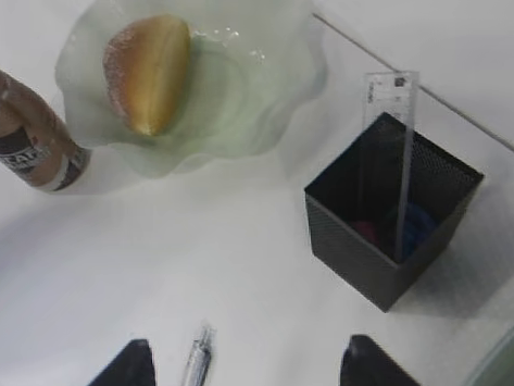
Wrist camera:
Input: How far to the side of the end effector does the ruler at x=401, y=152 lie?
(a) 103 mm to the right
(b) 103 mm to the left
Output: a
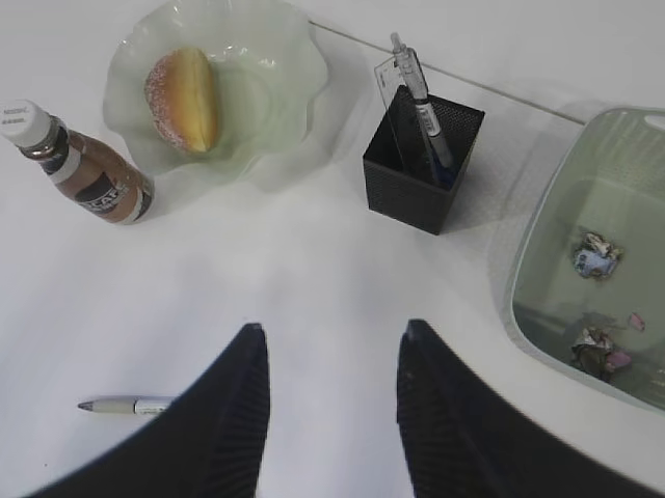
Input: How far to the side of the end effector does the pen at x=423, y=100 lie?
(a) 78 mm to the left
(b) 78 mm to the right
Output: b
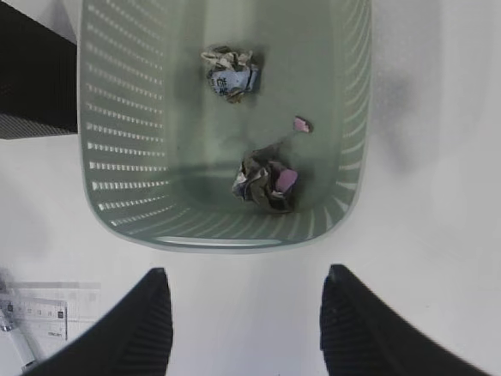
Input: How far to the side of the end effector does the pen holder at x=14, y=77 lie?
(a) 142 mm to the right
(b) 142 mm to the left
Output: b
